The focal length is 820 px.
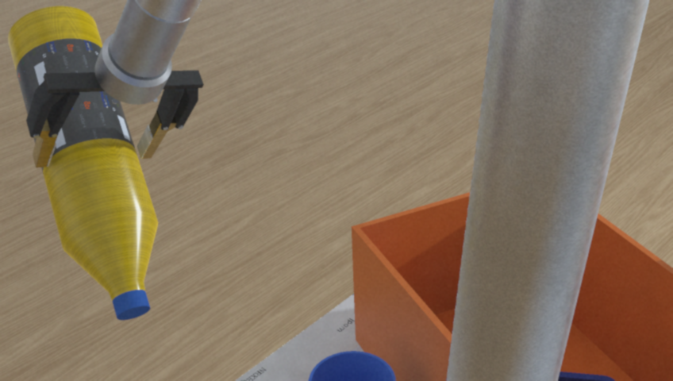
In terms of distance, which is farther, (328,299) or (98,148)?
(328,299)

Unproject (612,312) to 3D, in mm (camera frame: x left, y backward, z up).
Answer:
(-317, -937, -140)

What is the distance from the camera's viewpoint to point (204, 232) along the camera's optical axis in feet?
8.676

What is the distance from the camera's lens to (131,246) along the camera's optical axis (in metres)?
0.725

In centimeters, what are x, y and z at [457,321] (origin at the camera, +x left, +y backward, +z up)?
(-5.2, -35.4, -5.7)

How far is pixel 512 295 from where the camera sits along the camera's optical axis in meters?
0.319

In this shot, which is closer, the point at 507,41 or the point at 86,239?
the point at 507,41

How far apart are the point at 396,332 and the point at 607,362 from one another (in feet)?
0.889

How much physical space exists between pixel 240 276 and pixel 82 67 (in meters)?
1.704

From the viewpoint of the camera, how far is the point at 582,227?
304mm

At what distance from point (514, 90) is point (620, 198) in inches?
102.31

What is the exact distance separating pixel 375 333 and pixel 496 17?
70.2cm

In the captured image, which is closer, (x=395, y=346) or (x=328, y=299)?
(x=395, y=346)

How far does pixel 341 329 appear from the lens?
3.385ft

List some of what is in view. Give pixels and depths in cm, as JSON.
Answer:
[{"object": "bottle", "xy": [90, 160], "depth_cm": 73.5}]

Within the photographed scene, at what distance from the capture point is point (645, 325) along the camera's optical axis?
2.913 feet

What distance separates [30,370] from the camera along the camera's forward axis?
2.135 meters

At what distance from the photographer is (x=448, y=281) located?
40.29 inches
